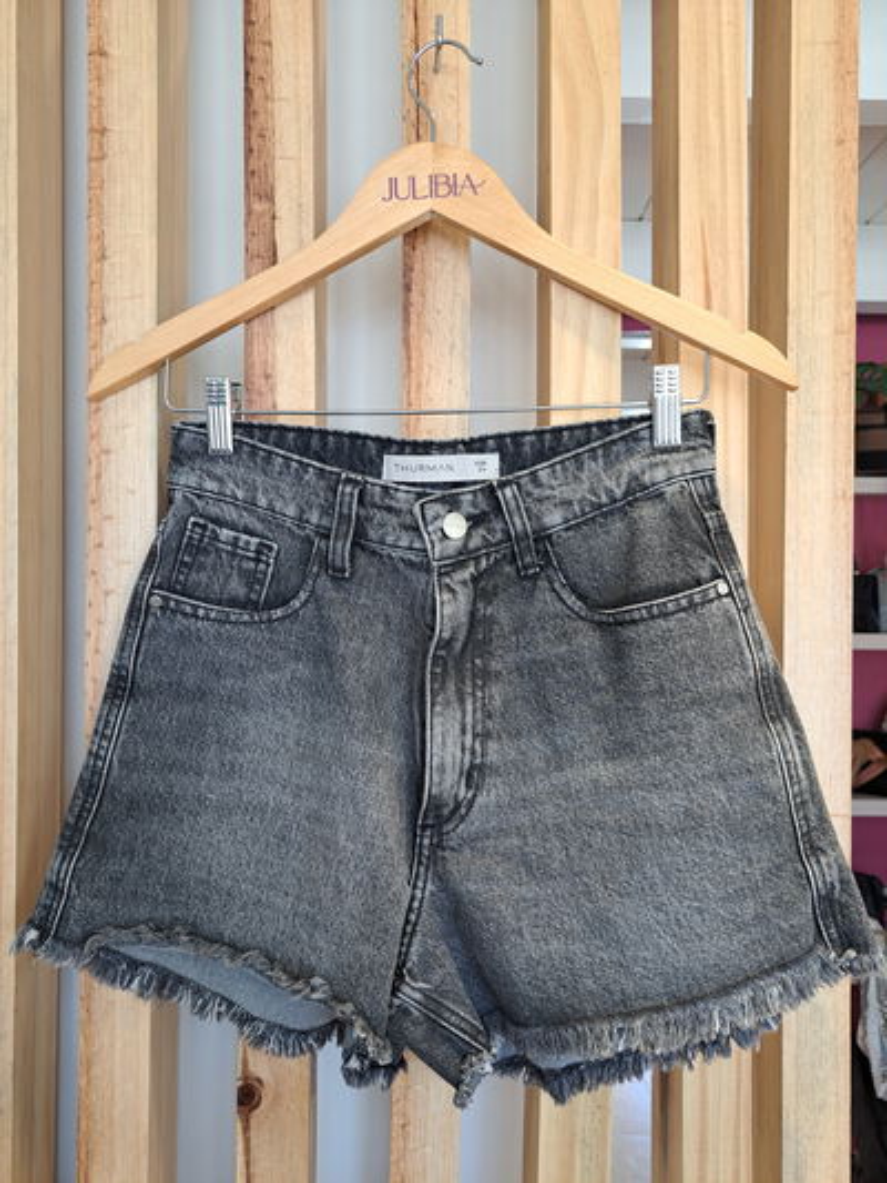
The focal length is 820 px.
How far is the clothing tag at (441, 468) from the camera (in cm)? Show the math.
Endpoints: (382, 470), (500, 466)
True size ≈ 7.4 cm
Size in pixels = √((500 − 382)² + (470 − 466)²) = 118 px
Depth = focal length × true size ÷ size in pixels = 820 × 7.4 ÷ 118 = 51.4 cm
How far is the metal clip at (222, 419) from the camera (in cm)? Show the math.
Endpoints: (221, 376), (221, 453)
True size ≈ 4.8 cm
Size in pixels = 453 − 376 = 77 px
Depth = focal length × true size ÷ size in pixels = 820 × 4.8 ÷ 77 = 51.1 cm
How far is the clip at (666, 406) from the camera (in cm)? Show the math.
Endpoints: (666, 364), (666, 447)
True size ≈ 5.0 cm
Size in pixels = 447 − 364 = 83 px
Depth = focal length × true size ÷ size in pixels = 820 × 5.0 ÷ 83 = 49.4 cm
